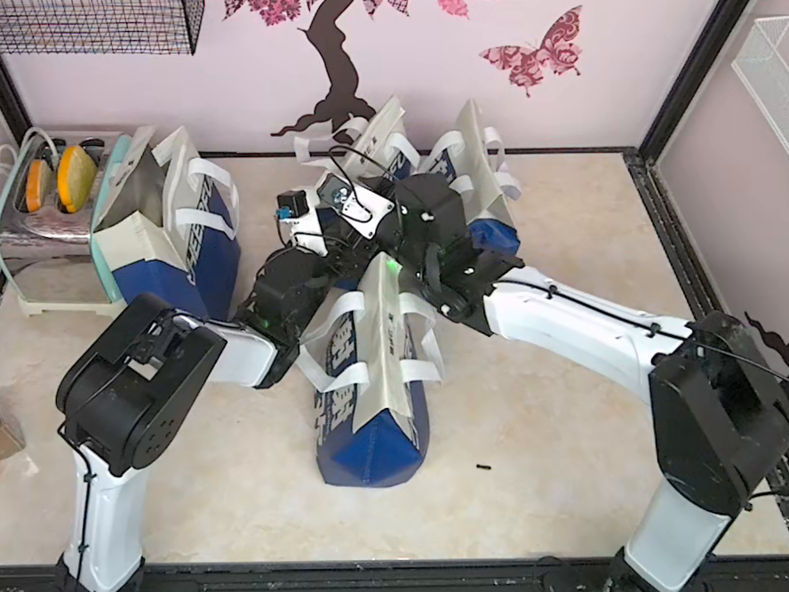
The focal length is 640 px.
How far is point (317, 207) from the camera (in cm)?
82.6
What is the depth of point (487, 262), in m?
0.671
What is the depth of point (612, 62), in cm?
112.9
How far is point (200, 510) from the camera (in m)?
0.833
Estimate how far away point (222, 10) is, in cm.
105.3
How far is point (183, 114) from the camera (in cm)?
120.9
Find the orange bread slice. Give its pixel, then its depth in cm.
(39, 180), 92.7 cm
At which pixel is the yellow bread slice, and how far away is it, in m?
(76, 169), 0.949 m
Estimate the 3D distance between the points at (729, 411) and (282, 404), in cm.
57.2
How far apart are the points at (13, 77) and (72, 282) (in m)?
0.420
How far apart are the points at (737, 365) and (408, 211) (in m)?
0.308
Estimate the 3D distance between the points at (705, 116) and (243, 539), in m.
1.045
